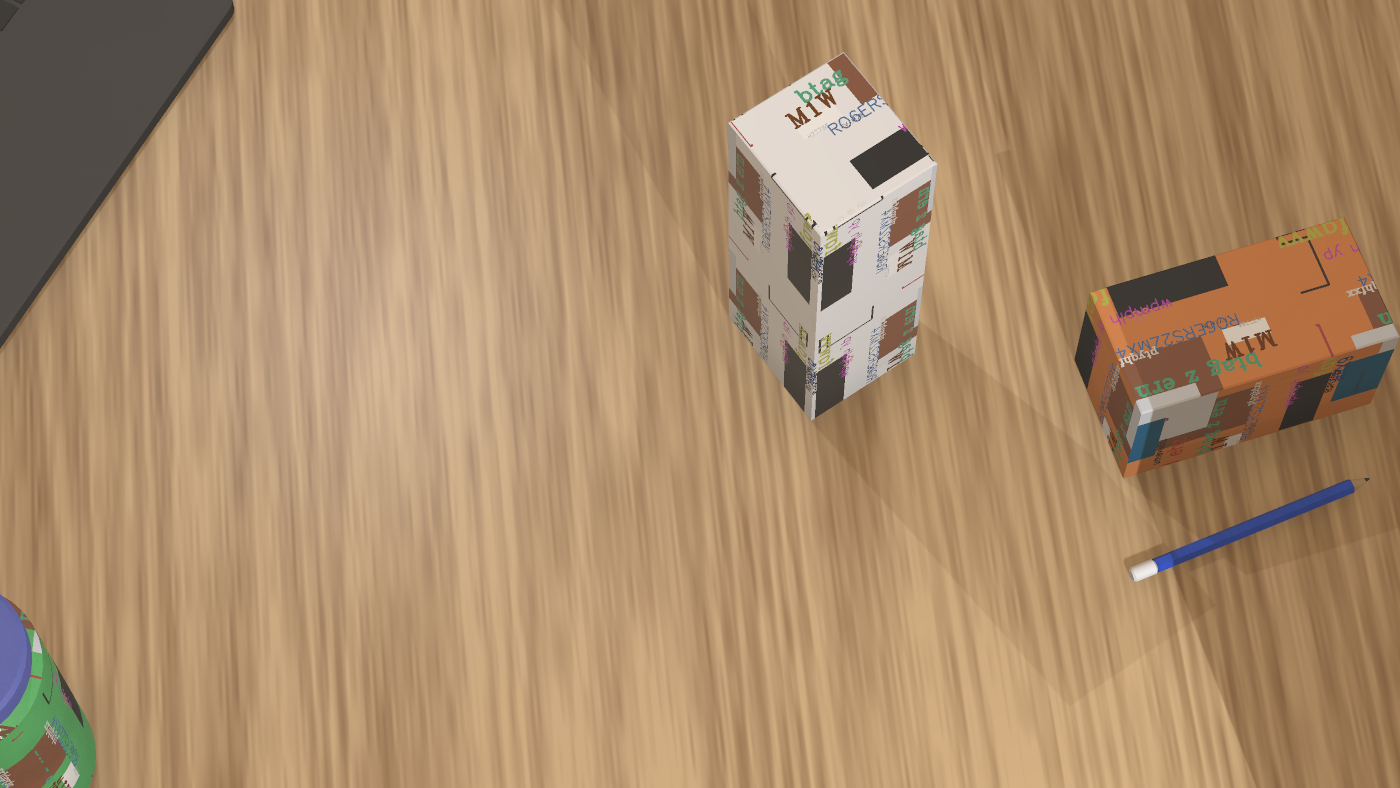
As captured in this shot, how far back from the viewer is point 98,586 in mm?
1512

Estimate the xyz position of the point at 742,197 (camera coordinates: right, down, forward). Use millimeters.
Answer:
(20, -91, 1436)

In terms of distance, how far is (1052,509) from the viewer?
152.4 cm

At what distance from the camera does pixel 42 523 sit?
152.6 cm

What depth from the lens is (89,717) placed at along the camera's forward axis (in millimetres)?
1483

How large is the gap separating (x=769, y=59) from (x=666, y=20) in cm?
6.0

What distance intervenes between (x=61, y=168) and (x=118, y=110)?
0.044 m

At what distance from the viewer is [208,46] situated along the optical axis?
163.6 centimetres

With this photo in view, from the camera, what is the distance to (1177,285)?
58.60 inches

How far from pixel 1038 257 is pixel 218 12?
45.1 centimetres

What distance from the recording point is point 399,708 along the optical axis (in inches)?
58.40

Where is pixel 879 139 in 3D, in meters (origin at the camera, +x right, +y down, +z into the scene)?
(0.081, -0.114, 1.387)

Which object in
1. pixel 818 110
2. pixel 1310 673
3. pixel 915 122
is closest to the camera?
pixel 818 110

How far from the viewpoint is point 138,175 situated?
5.278 feet

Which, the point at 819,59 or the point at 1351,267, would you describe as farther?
the point at 819,59

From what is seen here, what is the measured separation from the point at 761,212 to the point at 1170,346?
0.694ft

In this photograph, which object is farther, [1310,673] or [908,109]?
[908,109]
